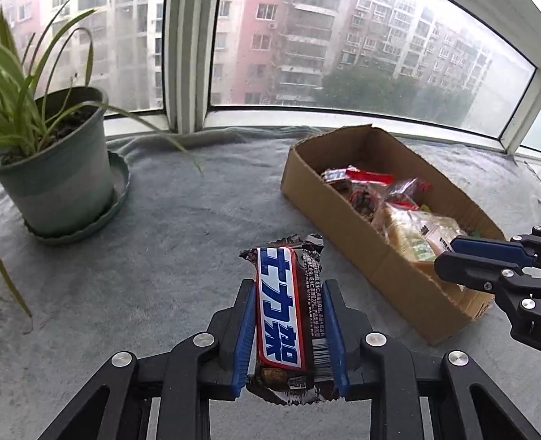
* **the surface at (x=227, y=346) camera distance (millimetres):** 77
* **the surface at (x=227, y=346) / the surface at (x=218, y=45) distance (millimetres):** 381
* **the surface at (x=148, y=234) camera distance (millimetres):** 260
